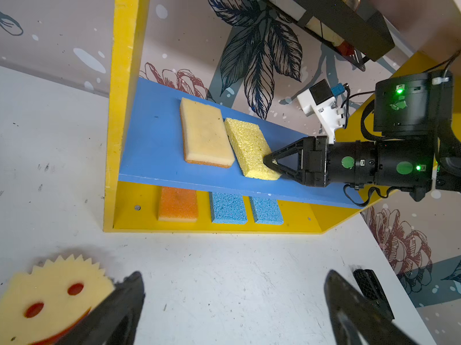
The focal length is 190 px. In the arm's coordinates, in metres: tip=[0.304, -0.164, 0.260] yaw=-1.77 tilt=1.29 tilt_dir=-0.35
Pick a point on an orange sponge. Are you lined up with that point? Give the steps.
Orange sponge: at (177, 204)
Going straight down, the gripper lands at: (142, 341)
Gap right in the image ≈ 0.000 m
Gap up in the image ≈ 0.177 m
Image right, in the arm's axes = (cos(yaw), sin(yaw)) = (cos(-1.77), sin(-1.77)) = (-0.198, -0.980)
Image up, in the arm's axes = (-sin(yaw), cos(yaw)) = (0.980, -0.198)
Move = gap right × image right + gap up × image up = 0.000 × (-0.198, -0.980) + 0.177 × (0.980, -0.198) = (0.173, -0.035) m
Goal = tip + move = (0.304, -0.164) + (0.173, -0.035) = (0.477, -0.199) m
Distance to move = √(0.173² + (-0.035)²) = 0.177 m
Lined up (within 0.02 m)? 0.177 ≥ 0.02, so no
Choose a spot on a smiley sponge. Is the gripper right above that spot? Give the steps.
Smiley sponge: at (47, 301)
Going straight down, the gripper lands at: (142, 341)
Gap right in the image ≈ -0.112 m
Gap up in the image ≈ 0.024 m
Image right, in the arm's axes = (cos(yaw), sin(yaw)) = (cos(-1.77), sin(-1.77)) = (-0.198, -0.980)
Image up, in the arm's axes = (-sin(yaw), cos(yaw)) = (0.980, -0.198)
Move = gap right × image right + gap up × image up = -0.112 × (-0.198, -0.980) + 0.024 × (0.980, -0.198) = (0.046, 0.105) m
Goal = tip + move = (0.304, -0.164) + (0.046, 0.105) = (0.350, -0.059) m
Distance to move = √(0.046² + 0.105²) = 0.115 m
Lined up (within 0.02 m)? 0.115 ≥ 0.02, so no
